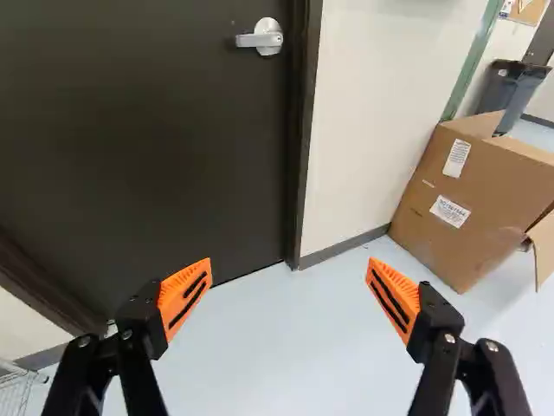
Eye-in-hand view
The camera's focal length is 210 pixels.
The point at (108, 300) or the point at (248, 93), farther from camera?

The point at (108, 300)

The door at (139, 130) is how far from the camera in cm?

56.9 centimetres

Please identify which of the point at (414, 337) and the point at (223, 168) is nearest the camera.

The point at (414, 337)

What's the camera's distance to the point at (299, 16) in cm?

52.2 centimetres

